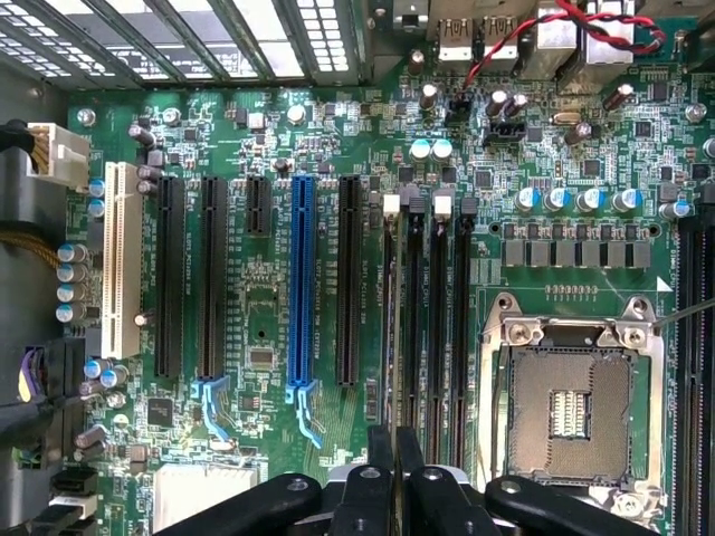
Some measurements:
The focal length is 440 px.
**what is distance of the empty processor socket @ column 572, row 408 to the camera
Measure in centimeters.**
18.8 centimeters

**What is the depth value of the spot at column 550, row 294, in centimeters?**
19.0 centimeters

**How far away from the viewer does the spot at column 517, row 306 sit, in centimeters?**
19.0 centimeters

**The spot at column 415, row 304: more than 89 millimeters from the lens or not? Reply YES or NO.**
YES

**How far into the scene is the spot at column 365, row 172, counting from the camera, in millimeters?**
197 millimeters

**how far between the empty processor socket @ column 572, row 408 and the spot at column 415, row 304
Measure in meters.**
0.081 meters

